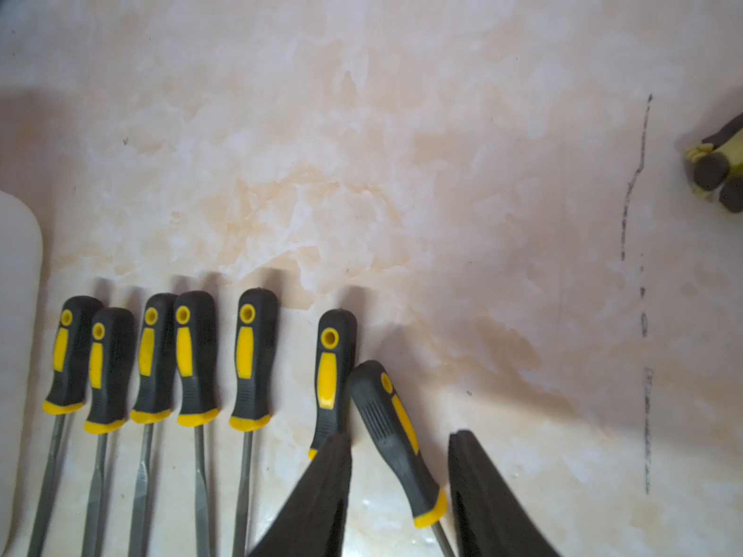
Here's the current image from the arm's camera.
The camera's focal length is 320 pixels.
**How far apart are the jaw tips and the rubber-handled file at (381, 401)?
[a] 3.3 cm
[b] 2.1 cm
[c] 8.6 cm
[d] 5.4 cm**
a

